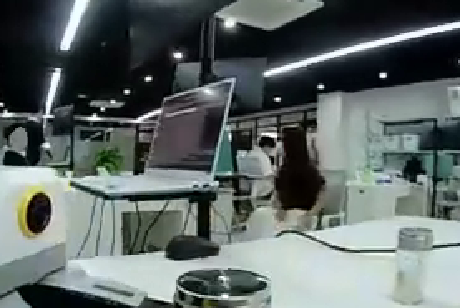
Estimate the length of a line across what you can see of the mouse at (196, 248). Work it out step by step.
True size: about 9.5 cm
Edges: (166, 248), (220, 248)
Apparent size = 220 - 166 = 54 px
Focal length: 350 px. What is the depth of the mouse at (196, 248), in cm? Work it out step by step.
Depth = focal length * true size / apparent size = 350 * 9.5 / 54 = 61.6 cm
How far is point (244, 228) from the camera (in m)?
2.299
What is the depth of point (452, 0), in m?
3.101
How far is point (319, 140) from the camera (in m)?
5.701
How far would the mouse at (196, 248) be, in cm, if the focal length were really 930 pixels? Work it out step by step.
Depth = focal length * true size / apparent size = 930 * 9.5 / 54 = 163.6 cm
